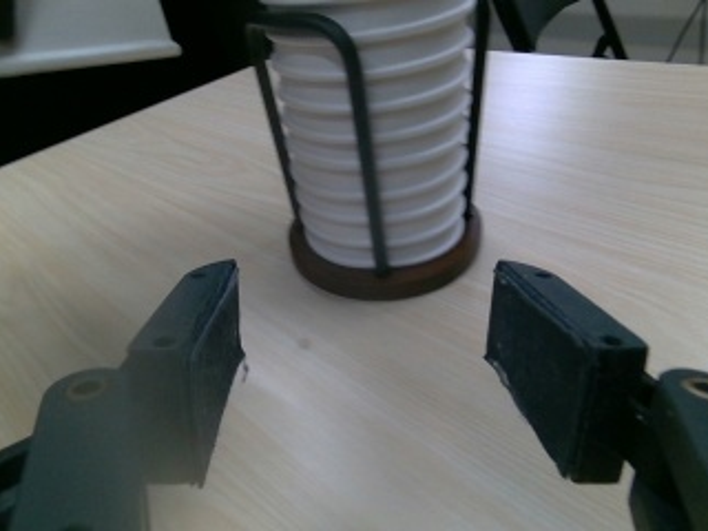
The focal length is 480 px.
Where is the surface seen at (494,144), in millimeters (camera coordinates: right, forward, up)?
(103, 360, 89)

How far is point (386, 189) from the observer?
0.695 ft

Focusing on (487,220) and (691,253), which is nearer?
(691,253)

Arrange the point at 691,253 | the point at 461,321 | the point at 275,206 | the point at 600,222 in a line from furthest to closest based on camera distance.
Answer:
the point at 275,206, the point at 600,222, the point at 691,253, the point at 461,321

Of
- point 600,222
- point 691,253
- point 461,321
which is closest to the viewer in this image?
point 461,321

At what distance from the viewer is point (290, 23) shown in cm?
17.4

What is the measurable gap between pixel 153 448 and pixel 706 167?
35.0 centimetres

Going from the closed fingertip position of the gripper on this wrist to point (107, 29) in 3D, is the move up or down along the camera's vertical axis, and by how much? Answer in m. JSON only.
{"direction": "up", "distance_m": 0.075}

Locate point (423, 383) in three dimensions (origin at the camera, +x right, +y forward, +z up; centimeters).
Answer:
(2.8, 19.7, -4.8)

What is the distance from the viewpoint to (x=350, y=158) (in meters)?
0.20

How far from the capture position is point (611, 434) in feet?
0.25

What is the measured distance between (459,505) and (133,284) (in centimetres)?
20.7

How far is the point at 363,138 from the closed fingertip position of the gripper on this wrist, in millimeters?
95

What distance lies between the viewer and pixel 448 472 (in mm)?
166

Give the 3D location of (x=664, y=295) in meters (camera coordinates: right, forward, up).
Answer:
(0.139, 0.223, -0.013)

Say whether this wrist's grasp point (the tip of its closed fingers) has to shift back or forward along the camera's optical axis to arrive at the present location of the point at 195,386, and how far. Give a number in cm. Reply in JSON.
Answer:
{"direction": "back", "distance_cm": 4.2}

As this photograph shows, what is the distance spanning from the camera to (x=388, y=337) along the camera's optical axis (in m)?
0.22

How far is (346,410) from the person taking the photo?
7.47 inches

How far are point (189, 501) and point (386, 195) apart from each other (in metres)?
0.14

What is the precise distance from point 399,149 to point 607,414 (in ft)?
0.48

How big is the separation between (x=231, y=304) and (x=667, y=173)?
1.007ft

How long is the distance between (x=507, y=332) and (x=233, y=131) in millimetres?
398

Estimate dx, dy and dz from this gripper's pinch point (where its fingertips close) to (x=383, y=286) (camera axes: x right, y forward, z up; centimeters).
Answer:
(1.2, 11.9, -0.4)

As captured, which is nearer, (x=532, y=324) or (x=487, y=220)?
(x=532, y=324)

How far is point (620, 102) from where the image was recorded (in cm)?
39.4

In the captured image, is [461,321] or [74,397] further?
[461,321]

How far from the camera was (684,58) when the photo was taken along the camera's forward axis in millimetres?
1329
